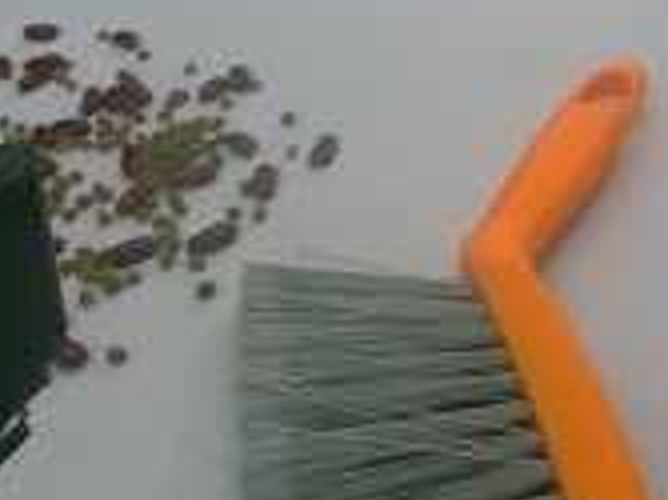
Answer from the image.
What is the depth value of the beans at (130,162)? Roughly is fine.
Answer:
30 cm
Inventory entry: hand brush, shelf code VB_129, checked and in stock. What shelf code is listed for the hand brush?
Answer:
VB_129
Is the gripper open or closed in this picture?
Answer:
It's not possible to tell whether the gripper is open or closed from this view.
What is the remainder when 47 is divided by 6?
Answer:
The remainder is 5.
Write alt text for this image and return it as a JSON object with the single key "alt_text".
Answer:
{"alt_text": "An orange-handled brush with grey bristles beside scattered red and green beans on a pale surface."}
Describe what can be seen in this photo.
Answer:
Dark red beans and small green ones are scattered over a plain pale surface. A brush with an orange handle and grey bristles lies on the right, and part of a dark object shows at the left edge.
